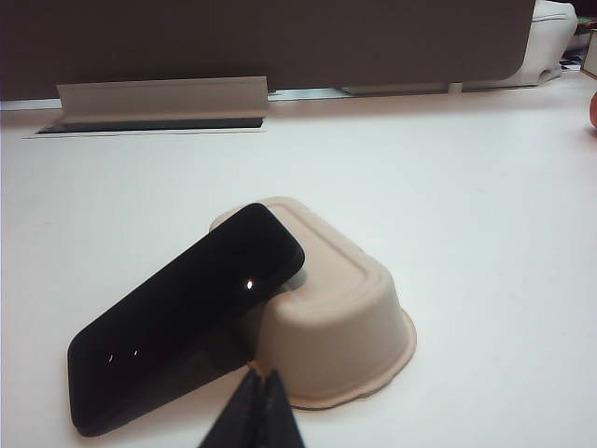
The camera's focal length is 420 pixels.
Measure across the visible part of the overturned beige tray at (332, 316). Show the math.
True size ≈ 11.9 cm
Edges: (334, 406), (339, 231)
Size in pixels = √((339 − 334)² + (406 − 231)²) = 175 px
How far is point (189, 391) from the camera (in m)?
0.263
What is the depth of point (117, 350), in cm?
25.6
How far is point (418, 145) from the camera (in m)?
0.564
